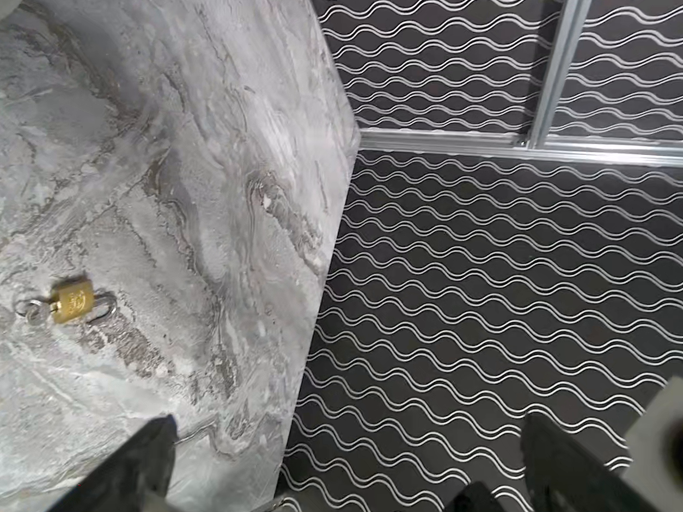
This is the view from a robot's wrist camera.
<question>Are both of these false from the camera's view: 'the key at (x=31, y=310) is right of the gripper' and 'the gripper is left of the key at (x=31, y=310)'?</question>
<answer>Yes.</answer>
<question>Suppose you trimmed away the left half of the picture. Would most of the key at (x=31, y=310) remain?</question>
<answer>No.</answer>
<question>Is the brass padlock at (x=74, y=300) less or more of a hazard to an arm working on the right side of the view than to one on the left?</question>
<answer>Less.</answer>
